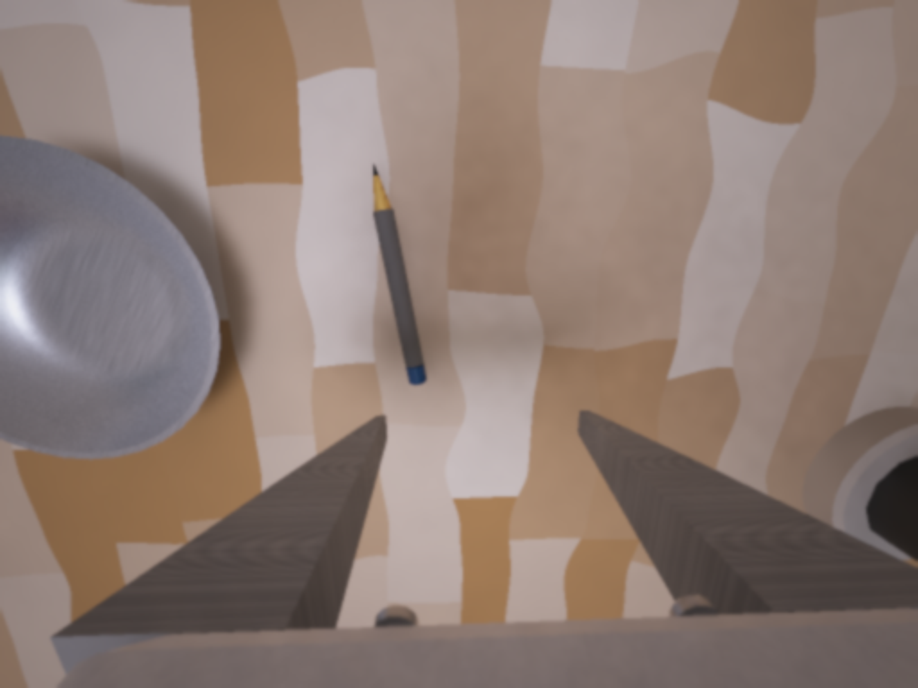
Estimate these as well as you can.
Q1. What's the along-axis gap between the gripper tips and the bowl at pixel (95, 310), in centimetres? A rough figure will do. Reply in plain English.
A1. In the pointing direction, the distance still to close between the jaws and the bowl at pixel (95, 310) is 6 centimetres.

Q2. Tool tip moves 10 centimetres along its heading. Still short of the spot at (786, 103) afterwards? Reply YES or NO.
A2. NO

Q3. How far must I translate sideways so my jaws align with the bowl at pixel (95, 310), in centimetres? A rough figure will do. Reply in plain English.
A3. Centering the tool tip on the bowl at pixel (95, 310) calls for a sideways translation of 17 centimetres to the left.

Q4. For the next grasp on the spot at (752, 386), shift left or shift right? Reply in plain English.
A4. The spot at (752, 386) is positioned to the gripper's right.

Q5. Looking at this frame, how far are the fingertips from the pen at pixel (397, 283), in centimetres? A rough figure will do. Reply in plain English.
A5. The pen at pixel (397, 283) is located 8 centimetres from the end effector's fingertips.

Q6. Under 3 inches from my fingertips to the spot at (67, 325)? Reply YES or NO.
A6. NO

